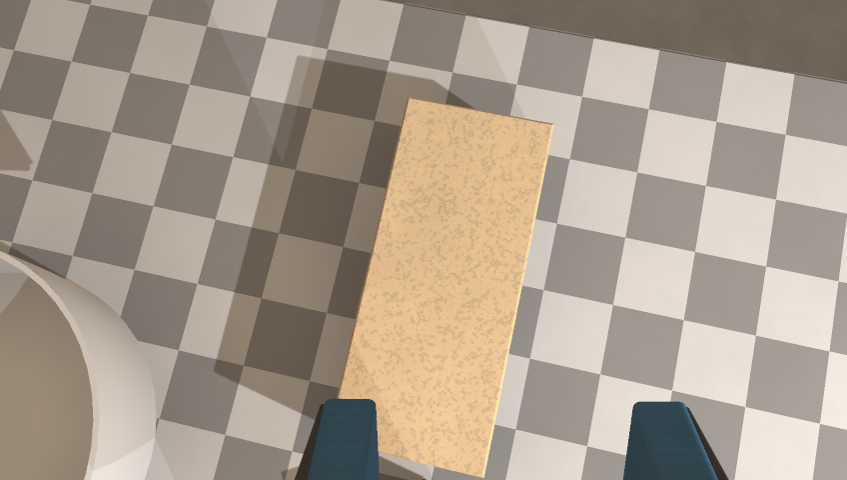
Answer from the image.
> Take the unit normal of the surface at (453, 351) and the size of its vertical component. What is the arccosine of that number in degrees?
0 degrees
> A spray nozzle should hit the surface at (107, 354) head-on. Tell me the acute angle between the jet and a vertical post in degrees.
86 degrees
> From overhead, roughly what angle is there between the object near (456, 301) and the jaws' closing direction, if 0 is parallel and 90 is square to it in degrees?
78 degrees
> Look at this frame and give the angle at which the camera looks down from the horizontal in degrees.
78 degrees
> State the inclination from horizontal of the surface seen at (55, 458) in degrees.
0 degrees
